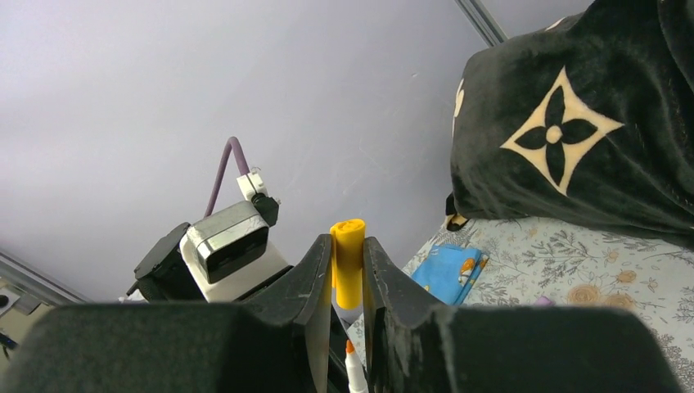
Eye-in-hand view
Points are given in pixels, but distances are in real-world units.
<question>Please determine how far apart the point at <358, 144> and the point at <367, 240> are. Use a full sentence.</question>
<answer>Going straight from the point at <358, 144> to the point at <367, 240> covers 66.8 cm.</answer>
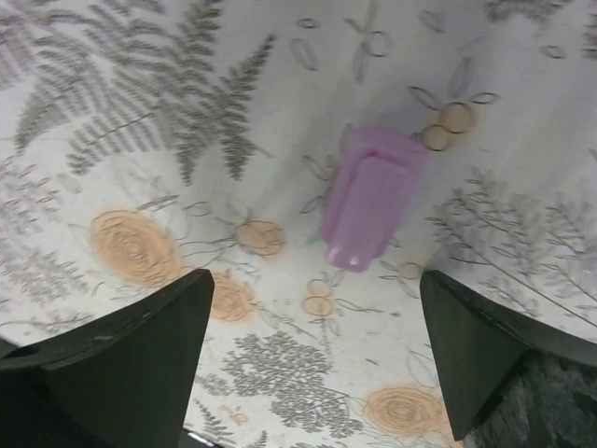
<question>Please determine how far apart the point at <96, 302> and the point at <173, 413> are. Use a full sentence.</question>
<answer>Going straight from the point at <96, 302> to the point at <173, 413> covers 10.5 cm.</answer>
